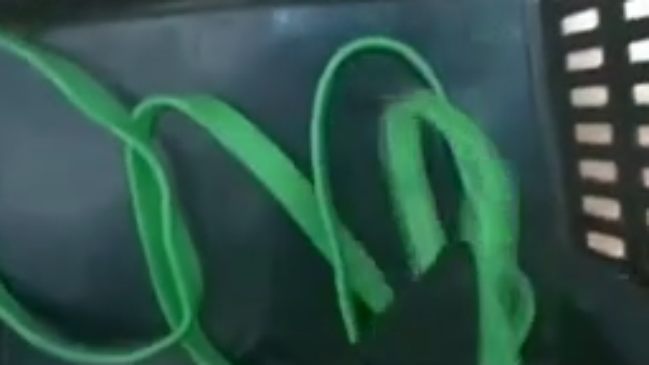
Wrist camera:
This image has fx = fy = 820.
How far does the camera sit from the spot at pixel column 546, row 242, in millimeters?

161 millimeters

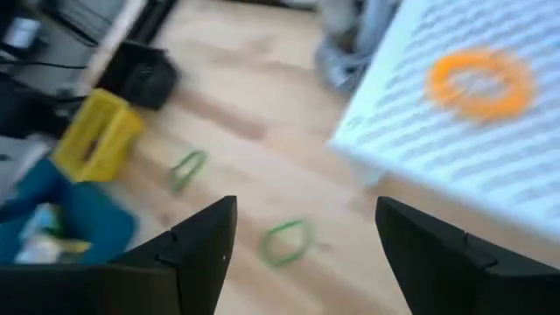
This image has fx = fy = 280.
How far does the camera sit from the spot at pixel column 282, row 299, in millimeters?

324 millimeters

